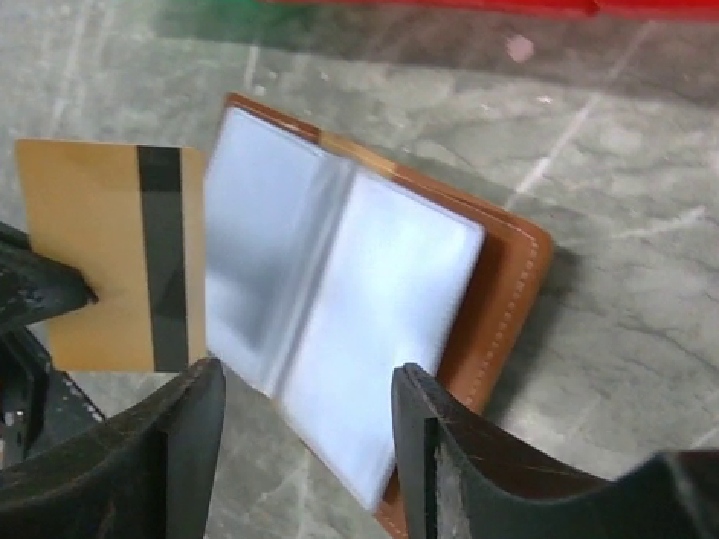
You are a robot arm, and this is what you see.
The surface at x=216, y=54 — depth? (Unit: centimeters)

26.3cm.

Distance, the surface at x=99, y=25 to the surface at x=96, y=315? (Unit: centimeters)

21.2cm.

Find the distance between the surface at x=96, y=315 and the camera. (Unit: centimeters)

19.7cm.

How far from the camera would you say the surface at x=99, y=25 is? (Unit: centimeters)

33.3cm.

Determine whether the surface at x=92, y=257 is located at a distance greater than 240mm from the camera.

No.

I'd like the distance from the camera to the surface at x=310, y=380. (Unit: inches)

8.2in.

